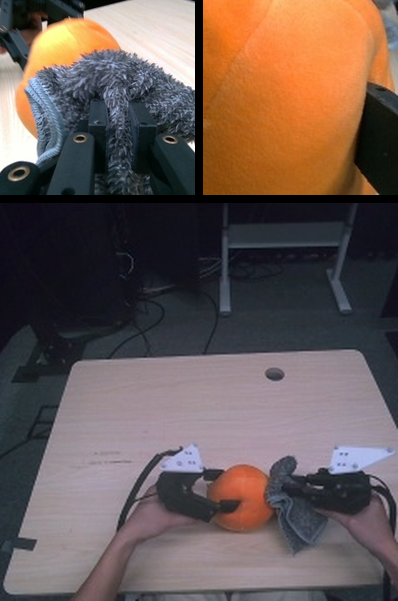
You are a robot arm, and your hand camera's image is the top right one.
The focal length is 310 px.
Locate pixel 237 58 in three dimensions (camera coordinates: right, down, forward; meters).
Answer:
(-0.015, -0.010, 0.073)

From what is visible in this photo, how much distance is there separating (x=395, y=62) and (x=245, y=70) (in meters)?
0.27

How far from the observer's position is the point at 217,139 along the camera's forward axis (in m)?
0.07

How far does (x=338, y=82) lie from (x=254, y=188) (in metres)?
0.03

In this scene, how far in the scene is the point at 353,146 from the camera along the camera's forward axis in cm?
9.4

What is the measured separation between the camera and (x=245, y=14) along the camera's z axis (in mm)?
75

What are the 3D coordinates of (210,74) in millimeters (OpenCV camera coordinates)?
(-22, -6, 73)

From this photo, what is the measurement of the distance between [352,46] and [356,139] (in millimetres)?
27

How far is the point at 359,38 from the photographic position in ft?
0.30

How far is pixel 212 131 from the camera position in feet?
0.24

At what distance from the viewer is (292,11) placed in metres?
0.08

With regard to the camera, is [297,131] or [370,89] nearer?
[297,131]

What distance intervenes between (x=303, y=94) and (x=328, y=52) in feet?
0.04

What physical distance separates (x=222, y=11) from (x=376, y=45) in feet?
0.17

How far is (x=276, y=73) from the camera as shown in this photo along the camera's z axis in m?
0.07

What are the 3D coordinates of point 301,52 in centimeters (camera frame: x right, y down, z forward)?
(0.0, -1.1, 7.8)

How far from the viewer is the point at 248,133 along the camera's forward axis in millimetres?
74

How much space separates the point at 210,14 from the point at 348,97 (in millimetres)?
42

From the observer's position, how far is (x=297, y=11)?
79 mm
